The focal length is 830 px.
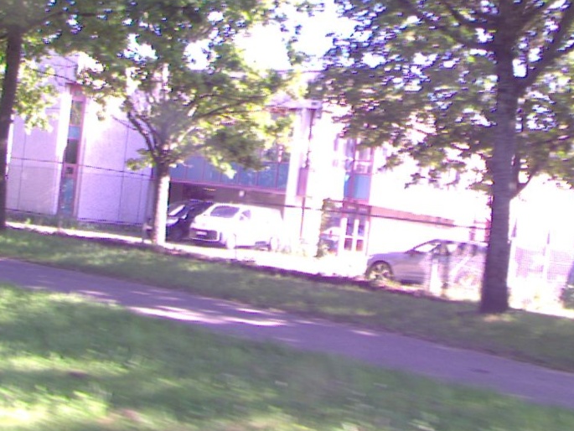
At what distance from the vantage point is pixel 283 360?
24.9 feet

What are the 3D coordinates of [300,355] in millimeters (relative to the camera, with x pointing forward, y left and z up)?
(7839, -139, -1281)

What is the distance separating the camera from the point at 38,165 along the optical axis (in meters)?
40.8

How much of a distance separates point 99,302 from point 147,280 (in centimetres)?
293

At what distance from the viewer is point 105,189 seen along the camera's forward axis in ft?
136

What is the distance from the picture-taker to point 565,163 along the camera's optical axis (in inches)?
705

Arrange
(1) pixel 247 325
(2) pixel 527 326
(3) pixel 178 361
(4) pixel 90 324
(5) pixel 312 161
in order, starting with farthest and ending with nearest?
(5) pixel 312 161 → (2) pixel 527 326 → (1) pixel 247 325 → (4) pixel 90 324 → (3) pixel 178 361

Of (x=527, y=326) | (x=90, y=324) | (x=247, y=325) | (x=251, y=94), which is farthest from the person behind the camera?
(x=251, y=94)

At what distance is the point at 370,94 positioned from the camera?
15.8 metres

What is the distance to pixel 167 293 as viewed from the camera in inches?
492

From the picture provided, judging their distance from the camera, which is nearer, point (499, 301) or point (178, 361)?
point (178, 361)

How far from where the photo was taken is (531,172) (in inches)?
672

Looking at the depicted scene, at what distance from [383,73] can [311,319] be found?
326 inches

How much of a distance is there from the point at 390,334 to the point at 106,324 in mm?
3679

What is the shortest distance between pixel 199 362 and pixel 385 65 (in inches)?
466

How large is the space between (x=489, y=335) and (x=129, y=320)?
4.62 metres

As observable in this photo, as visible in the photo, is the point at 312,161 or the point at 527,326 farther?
the point at 312,161

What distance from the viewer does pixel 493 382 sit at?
757cm

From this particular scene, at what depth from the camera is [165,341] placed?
8089mm

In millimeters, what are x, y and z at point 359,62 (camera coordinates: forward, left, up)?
(17618, -1570, 3131)

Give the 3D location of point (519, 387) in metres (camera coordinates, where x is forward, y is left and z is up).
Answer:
(7.67, -2.22, -1.58)

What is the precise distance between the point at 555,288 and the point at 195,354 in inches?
685

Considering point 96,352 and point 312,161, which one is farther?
point 312,161
